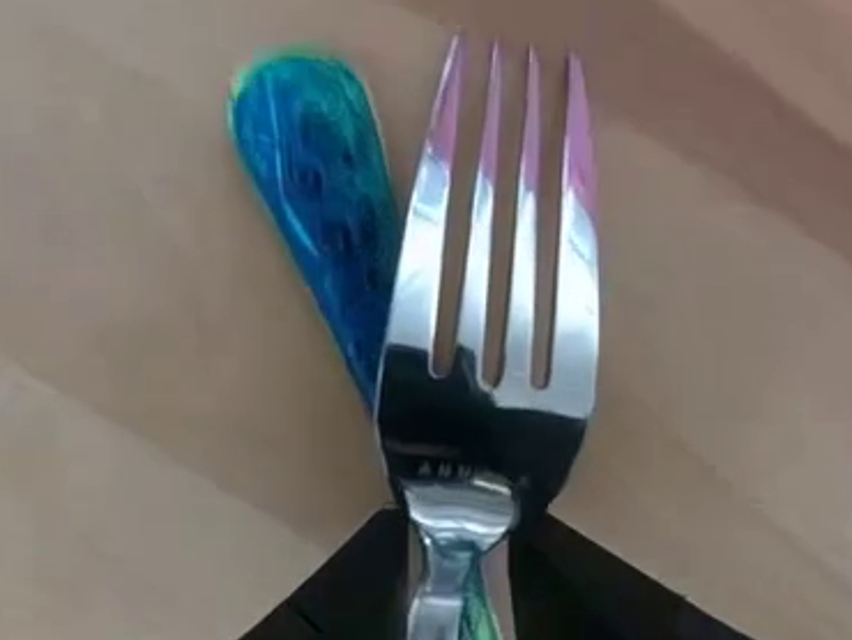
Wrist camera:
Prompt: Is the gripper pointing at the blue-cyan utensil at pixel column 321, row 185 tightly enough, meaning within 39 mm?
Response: No.

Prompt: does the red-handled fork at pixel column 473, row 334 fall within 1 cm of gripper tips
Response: No.

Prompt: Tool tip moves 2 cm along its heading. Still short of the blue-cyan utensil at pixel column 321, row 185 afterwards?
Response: No.

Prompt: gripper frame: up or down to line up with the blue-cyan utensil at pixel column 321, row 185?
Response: Up.

